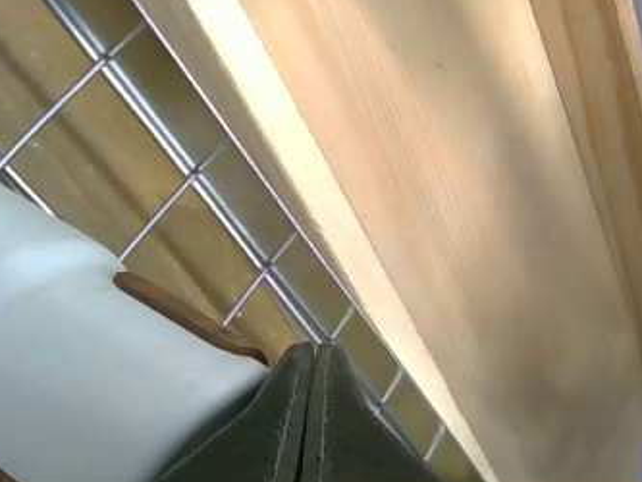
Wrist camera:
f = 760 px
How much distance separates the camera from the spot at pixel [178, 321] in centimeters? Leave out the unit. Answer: 13.7
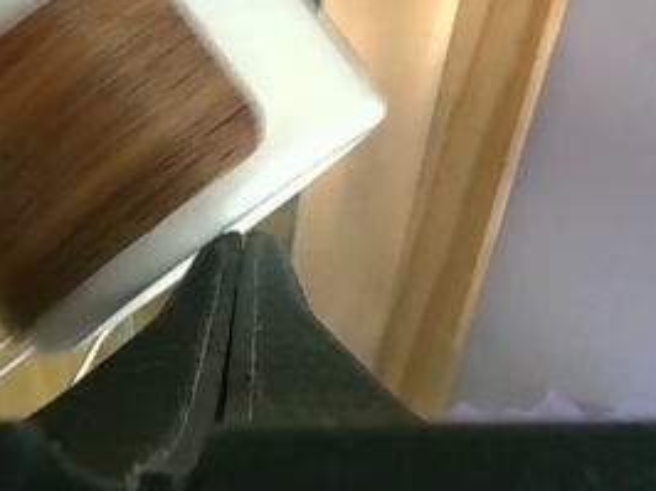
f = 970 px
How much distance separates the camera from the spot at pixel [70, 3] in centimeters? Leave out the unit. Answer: 11.7
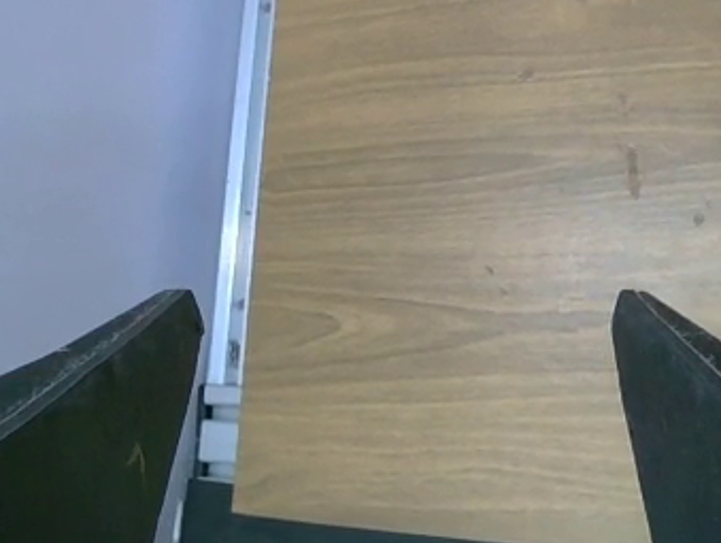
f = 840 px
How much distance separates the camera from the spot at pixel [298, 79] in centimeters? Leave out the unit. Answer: 45.3
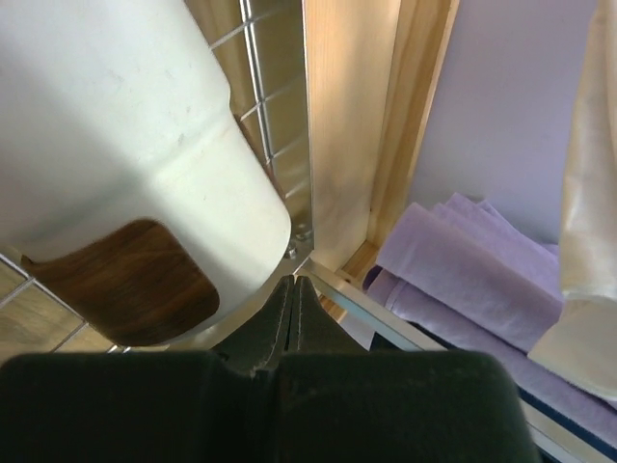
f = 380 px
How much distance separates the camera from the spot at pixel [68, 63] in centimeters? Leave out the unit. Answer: 6.2
